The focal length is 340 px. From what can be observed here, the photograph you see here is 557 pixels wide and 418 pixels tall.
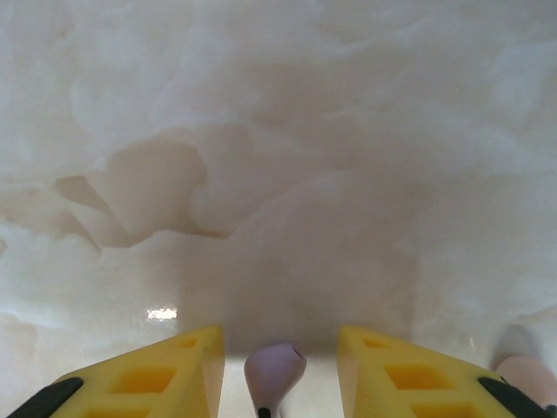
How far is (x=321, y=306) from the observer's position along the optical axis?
92 mm

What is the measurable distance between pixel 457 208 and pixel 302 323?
0.050 meters

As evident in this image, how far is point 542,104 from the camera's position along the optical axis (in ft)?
0.252

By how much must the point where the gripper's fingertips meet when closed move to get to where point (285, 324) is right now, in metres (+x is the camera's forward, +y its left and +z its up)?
(0.001, -0.001, 0.005)

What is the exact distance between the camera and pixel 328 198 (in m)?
0.085

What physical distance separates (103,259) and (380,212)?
74 millimetres

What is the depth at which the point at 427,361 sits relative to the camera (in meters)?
0.070

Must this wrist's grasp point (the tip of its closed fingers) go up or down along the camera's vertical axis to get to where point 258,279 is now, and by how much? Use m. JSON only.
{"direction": "up", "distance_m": 0.017}

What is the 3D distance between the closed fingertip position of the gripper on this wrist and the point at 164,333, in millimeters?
33

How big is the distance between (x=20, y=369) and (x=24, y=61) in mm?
88

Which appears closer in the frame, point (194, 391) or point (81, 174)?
point (194, 391)

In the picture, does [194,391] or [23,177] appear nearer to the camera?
[194,391]

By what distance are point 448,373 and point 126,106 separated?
0.299ft

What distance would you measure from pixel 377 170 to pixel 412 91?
1.9 cm

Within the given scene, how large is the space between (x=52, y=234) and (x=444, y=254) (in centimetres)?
10.3

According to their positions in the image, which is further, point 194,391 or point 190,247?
point 190,247

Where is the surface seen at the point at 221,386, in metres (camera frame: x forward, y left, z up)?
(0.092, 0.015, -0.047)

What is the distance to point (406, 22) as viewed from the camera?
0.074m

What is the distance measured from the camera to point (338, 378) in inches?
3.83

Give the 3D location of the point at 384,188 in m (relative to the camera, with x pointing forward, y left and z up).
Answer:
(0.083, -0.026, 0.006)

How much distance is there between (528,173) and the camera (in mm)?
81

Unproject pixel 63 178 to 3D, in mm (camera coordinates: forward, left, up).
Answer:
(87, 55, 9)

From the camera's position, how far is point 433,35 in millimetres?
75

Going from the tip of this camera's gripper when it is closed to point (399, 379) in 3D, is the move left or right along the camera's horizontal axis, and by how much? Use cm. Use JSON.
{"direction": "right", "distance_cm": 2.5}

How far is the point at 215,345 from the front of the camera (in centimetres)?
8.4
